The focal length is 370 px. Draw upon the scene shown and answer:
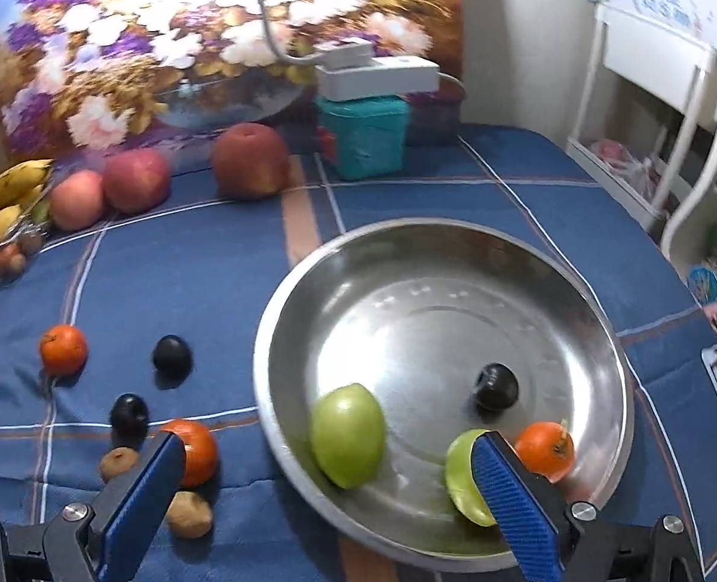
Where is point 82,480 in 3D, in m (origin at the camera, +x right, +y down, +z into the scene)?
(-0.171, 0.114, 0.156)

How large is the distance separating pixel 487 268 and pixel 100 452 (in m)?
0.306

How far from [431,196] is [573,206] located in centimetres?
18.5

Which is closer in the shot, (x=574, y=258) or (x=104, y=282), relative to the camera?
(x=104, y=282)

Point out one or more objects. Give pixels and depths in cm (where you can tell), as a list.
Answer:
- white chair (710, 161)
- small orange (544, 447): 16.3 cm
- steel bowl (447, 256): 28.0 cm
- dark plum (495, 386): 19.7 cm

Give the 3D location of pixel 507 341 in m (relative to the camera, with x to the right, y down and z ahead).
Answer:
(0.107, 0.033, 0.245)

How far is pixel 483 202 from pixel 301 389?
27.1 centimetres

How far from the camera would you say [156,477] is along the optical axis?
0.252 ft

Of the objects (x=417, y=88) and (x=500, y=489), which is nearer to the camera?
(x=500, y=489)

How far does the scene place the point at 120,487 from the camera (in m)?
0.065

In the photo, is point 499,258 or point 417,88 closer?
point 499,258

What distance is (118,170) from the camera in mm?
310

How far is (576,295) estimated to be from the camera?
9.32 inches

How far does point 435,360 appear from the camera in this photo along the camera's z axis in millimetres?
233

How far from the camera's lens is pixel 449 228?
0.903ft

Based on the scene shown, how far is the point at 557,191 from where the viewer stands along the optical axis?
1.301 ft

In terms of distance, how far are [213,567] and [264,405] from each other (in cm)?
9.5

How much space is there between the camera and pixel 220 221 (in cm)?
32.1
